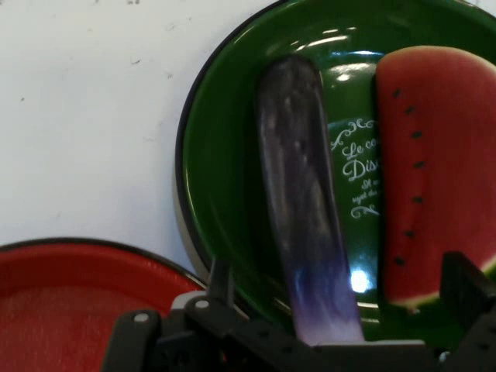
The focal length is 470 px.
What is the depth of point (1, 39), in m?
0.324
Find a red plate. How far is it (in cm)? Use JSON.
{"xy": [70, 303], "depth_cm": 24.8}
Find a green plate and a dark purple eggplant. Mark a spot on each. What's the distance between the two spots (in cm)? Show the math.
Green plate: at (225, 193), depth ≈ 26.9 cm
Dark purple eggplant: at (299, 193), depth ≈ 22.3 cm
Offset in the image plane ≈ 3.8 cm
Depth offset = 26.9 - 22.3 = 4.6 cm
Total distance = √(offset in the image plane² + depth offset²) = √(3.8² + 4.6²) = 6.0 cm
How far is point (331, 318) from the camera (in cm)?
20.1
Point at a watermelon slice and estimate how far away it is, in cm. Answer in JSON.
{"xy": [439, 170], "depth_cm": 24.7}
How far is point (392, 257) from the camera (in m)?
0.251
